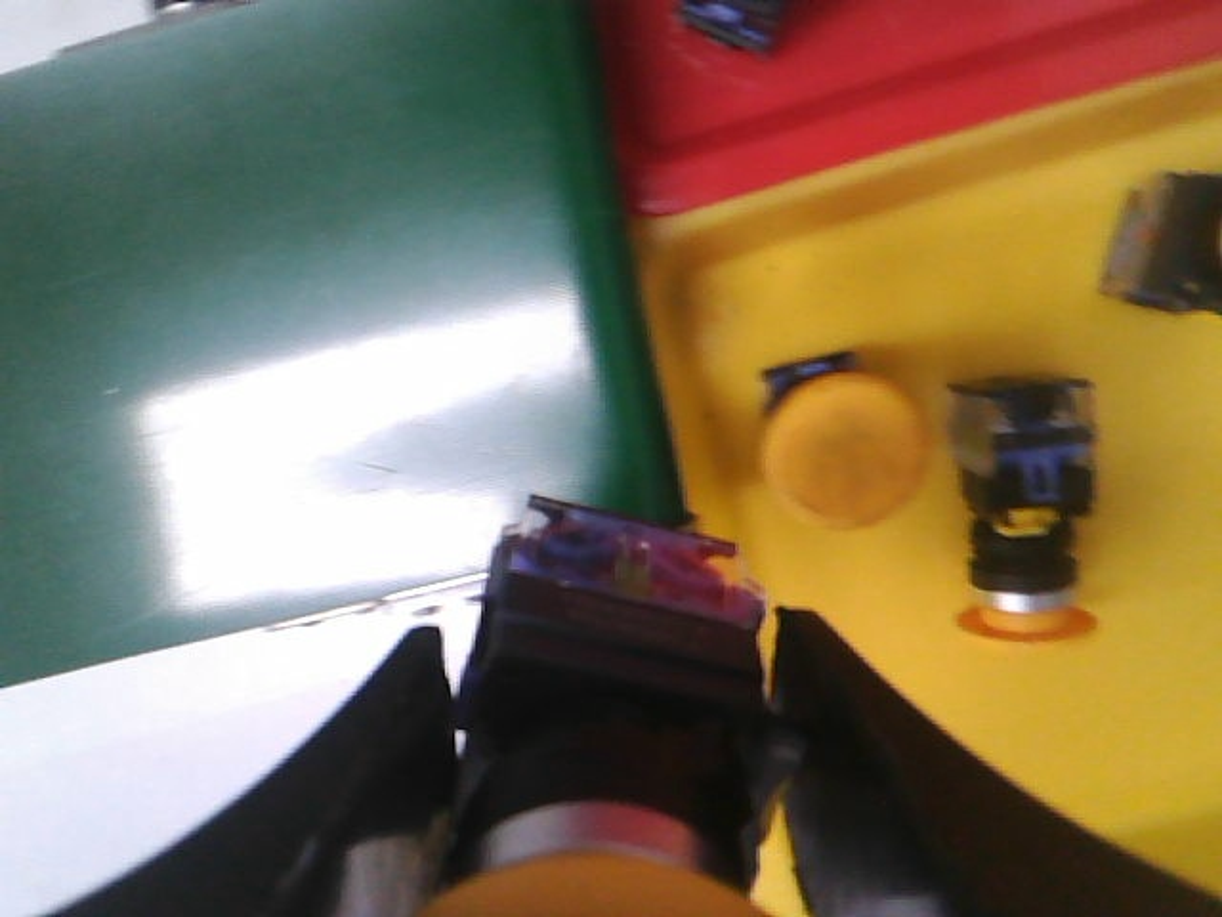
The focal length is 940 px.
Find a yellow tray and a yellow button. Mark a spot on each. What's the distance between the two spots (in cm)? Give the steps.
Yellow tray: at (944, 258), depth ≈ 28.6 cm
Yellow button: at (846, 440), depth ≈ 22.0 cm
Offset in the image plane ≈ 7.1 cm
Depth offset = 28.6 - 22.0 = 6.6 cm
Straight-line distance = √(offset in the image plane² + depth offset²) = √(7.1² + 6.6²) = 9.7 cm
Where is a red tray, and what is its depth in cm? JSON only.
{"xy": [863, 77], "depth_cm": 27.9}
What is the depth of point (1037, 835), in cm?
6.9
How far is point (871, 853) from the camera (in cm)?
6.7
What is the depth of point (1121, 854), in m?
0.067
